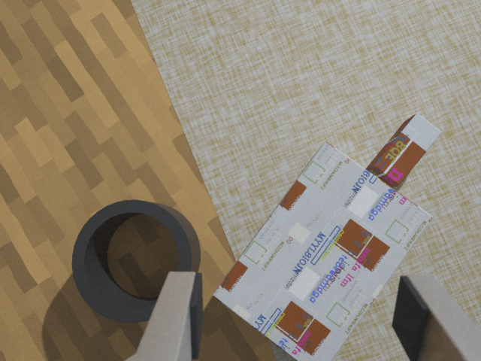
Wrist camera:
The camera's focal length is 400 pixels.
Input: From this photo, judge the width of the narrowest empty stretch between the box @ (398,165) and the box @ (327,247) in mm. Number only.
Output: 13
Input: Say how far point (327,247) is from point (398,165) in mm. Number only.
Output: 97
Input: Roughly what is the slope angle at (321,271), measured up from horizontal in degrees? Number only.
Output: 0
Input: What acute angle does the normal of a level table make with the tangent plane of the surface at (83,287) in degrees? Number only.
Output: 90
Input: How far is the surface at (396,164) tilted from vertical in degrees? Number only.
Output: 90
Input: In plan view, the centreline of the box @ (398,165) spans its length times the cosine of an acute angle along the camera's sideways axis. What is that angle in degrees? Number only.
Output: 50
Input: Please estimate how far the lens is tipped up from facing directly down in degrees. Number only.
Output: 6
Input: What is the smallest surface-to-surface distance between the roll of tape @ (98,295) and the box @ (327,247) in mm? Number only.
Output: 22
